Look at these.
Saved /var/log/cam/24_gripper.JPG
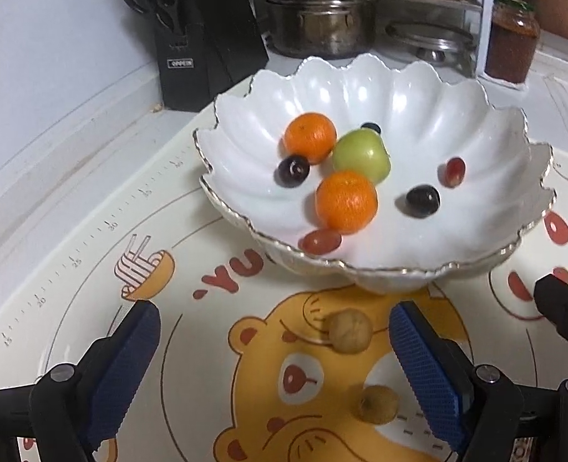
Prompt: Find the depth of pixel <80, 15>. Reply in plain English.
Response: 29.6 centimetres, roughly.

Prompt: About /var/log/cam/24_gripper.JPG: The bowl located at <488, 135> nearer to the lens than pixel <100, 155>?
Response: Yes

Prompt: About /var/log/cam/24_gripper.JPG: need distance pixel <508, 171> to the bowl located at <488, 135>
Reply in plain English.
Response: It comes to 5.0 centimetres.

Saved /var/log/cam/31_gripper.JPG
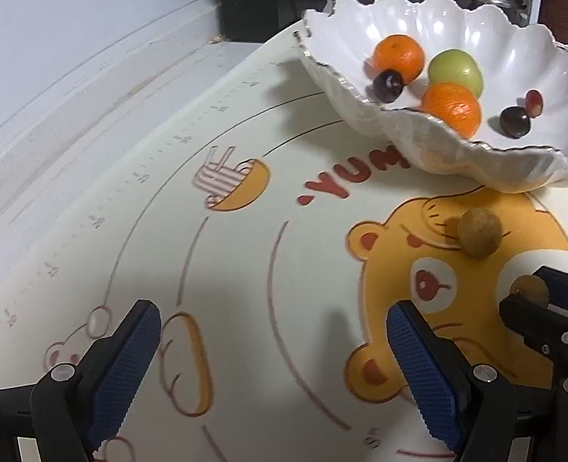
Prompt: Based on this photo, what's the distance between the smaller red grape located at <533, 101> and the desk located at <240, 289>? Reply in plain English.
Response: Around 28.8 centimetres, point to point.

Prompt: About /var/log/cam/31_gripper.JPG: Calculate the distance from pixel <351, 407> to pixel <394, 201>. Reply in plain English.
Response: 12.6 centimetres or so.

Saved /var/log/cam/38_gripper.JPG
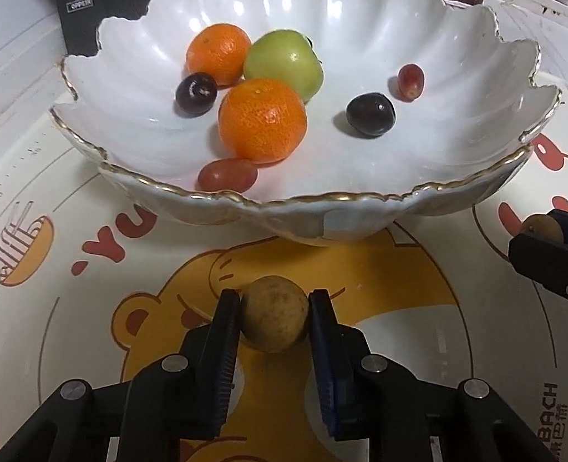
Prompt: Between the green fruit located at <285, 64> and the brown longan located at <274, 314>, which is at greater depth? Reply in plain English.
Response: That's the green fruit.

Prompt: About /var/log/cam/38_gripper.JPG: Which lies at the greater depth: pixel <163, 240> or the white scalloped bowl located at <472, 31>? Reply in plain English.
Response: The white scalloped bowl located at <472, 31> is more distant.

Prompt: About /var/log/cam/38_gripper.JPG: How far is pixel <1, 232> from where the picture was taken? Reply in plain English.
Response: The depth is 17.1 centimetres.

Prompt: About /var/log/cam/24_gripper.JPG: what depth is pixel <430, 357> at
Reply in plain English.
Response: Roughly 8.3 centimetres from the viewpoint.

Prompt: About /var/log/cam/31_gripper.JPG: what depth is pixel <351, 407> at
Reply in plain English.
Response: Maybe 13.6 centimetres.

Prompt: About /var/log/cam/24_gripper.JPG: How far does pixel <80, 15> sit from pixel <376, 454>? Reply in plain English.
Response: It comes to 50.1 centimetres.

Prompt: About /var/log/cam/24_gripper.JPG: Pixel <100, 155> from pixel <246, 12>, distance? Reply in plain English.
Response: Approximately 27.6 centimetres.

